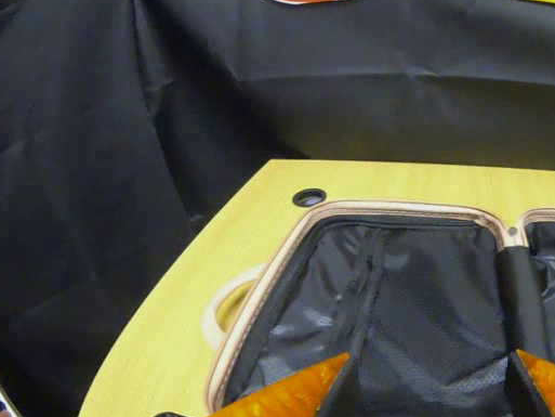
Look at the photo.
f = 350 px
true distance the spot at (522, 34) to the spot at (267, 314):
53.6 cm.
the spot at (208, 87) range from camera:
64.0 cm.
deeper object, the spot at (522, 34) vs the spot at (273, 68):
The spot at (273, 68).
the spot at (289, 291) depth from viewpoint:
29.8 cm.
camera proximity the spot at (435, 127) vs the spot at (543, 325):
The spot at (543, 325).
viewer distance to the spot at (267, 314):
27.1 cm.
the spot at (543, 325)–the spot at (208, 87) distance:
67.7 cm.
